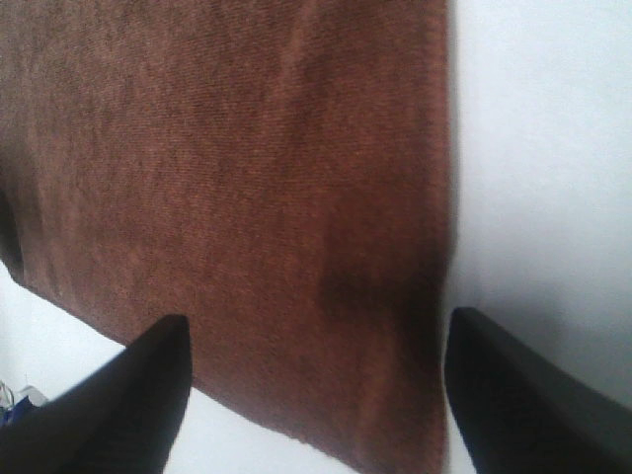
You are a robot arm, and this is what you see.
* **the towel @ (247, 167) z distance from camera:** 167 millimeters.
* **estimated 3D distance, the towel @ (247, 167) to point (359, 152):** 47 millimeters.
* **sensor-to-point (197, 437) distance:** 217 millimeters.
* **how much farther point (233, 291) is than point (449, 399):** 62 millimeters.
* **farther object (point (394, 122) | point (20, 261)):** Point (20, 261).
